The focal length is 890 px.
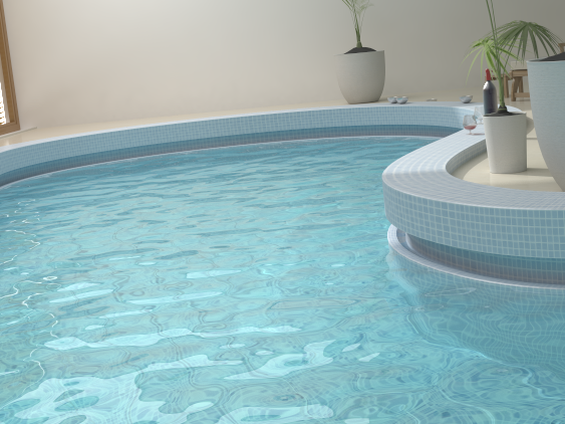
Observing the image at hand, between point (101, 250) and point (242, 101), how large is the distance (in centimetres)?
739

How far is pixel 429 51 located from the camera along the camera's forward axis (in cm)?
1216

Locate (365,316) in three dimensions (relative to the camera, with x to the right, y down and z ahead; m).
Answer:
(0.33, 0.41, 3.53)

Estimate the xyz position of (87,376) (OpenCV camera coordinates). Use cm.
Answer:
(-68, 57, 325)

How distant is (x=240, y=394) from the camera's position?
9.54 feet

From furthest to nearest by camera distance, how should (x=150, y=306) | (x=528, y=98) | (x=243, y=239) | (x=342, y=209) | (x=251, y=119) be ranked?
1. (x=251, y=119)
2. (x=528, y=98)
3. (x=342, y=209)
4. (x=243, y=239)
5. (x=150, y=306)

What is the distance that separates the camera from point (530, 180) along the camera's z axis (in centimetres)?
463

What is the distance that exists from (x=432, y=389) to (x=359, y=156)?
5602mm

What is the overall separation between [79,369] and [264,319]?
2.45 feet

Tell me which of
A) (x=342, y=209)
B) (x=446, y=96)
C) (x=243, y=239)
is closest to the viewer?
(x=243, y=239)

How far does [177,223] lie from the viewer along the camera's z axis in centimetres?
592

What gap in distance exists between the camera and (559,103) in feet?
12.7

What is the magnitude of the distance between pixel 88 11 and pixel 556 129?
965 cm

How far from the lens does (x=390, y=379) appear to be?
9.43 feet

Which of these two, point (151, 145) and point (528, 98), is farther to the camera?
point (151, 145)

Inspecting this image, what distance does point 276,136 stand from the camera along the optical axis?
1024cm

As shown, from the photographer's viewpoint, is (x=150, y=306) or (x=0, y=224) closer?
(x=150, y=306)

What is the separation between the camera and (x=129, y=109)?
41.5ft

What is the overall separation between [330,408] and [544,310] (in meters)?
1.08

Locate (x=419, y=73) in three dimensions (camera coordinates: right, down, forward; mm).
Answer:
(1917, -1924, 12233)

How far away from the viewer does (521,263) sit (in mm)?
3758

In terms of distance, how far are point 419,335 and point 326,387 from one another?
0.53 metres

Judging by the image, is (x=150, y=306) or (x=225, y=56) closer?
(x=150, y=306)
